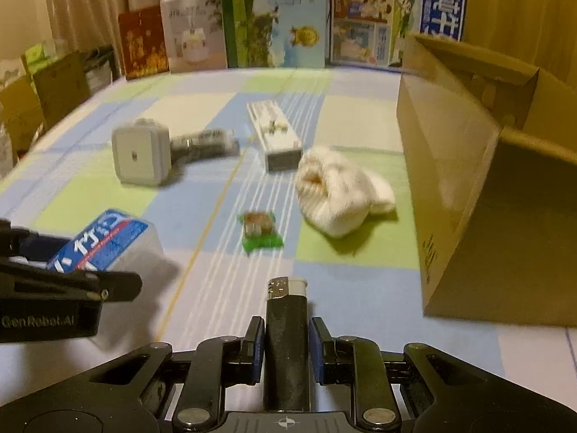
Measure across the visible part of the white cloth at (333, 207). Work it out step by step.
Actual size ≈ 5.6 cm
Endpoints: (321, 230), (357, 166)
Apparent size = √((357 − 321)² + (230 − 166)²) = 73 px
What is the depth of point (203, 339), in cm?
18.5
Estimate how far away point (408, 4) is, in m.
0.451
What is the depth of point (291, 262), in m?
0.228
